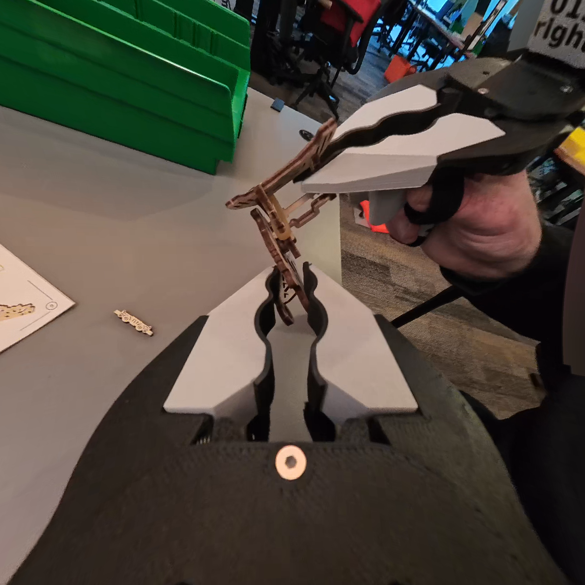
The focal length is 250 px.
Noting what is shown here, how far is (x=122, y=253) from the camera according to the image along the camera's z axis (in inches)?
8.45

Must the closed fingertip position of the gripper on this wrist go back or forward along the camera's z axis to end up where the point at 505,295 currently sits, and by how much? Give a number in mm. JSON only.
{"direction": "forward", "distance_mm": 81}

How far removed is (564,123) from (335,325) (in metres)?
0.157

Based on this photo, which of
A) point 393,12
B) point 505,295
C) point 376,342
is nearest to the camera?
point 376,342

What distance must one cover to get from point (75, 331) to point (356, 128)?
22.4 cm

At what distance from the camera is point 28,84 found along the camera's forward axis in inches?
8.77

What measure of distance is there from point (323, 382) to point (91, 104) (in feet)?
1.095

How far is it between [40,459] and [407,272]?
167.4 cm

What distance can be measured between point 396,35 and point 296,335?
270.66 inches

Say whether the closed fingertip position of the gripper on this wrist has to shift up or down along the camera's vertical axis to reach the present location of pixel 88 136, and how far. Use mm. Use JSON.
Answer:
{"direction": "up", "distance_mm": 152}

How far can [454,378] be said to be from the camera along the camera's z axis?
1.254m

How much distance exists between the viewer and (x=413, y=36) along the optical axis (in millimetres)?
4269

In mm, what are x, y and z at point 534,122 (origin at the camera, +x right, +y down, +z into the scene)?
(122, -86, 123)

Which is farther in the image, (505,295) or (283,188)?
(283,188)

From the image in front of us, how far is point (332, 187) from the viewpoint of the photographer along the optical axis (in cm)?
12.4

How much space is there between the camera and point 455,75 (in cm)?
14.4

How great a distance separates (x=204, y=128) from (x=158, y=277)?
162 mm

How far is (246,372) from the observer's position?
0.072 m

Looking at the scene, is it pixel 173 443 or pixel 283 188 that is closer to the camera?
pixel 173 443

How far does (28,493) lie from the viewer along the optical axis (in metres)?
0.131

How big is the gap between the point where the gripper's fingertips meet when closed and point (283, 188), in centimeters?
23.5

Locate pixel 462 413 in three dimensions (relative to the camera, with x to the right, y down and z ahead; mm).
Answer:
(43, 30, 62)

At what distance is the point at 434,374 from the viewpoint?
7.2 centimetres

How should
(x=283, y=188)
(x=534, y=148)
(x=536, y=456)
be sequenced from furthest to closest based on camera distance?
(x=283, y=188)
(x=536, y=456)
(x=534, y=148)

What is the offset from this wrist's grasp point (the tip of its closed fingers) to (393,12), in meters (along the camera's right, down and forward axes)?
(1.729, -4.785, 4.049)

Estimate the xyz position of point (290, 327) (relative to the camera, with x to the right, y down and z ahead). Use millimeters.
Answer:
(-2, 34, 243)
